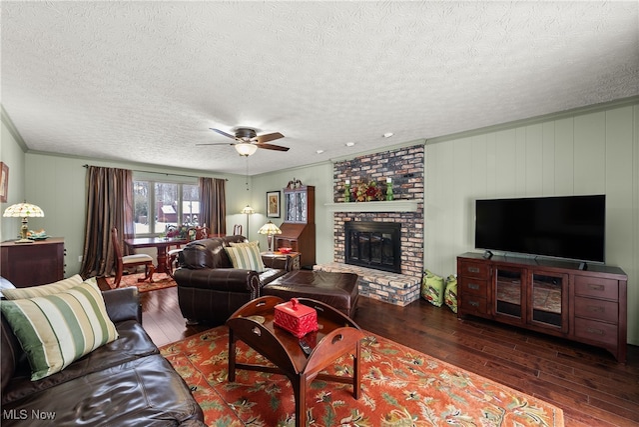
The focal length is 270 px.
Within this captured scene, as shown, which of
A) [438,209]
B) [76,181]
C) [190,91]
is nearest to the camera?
[190,91]

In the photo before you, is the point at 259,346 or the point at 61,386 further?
the point at 259,346

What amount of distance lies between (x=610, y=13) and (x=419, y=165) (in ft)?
8.37

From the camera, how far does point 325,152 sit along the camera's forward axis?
4.65m

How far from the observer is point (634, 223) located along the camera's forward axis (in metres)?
2.49

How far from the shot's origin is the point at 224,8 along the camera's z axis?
1401mm

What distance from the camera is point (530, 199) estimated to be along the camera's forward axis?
9.34ft

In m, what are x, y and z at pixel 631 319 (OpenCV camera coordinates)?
(2.95, 1.00, 2.52)

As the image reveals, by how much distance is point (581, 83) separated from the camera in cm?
220

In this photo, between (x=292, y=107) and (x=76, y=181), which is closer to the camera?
(x=292, y=107)

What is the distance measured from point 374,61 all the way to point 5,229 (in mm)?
4731

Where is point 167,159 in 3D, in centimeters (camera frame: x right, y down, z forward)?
(-294, -104, 515)

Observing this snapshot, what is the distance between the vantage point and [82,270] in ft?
16.6

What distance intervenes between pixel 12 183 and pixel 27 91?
6.93ft

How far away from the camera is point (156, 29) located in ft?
5.09

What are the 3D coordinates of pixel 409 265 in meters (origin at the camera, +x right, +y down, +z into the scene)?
(1.38, 0.79, 4.06)

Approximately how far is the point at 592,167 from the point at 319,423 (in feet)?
11.2

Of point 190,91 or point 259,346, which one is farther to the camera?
point 190,91

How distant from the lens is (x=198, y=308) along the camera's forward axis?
9.48 ft

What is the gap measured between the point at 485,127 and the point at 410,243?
183cm

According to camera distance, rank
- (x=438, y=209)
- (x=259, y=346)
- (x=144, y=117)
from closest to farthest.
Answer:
(x=259, y=346)
(x=144, y=117)
(x=438, y=209)

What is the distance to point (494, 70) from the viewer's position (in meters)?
2.01

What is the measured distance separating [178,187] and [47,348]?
217 inches
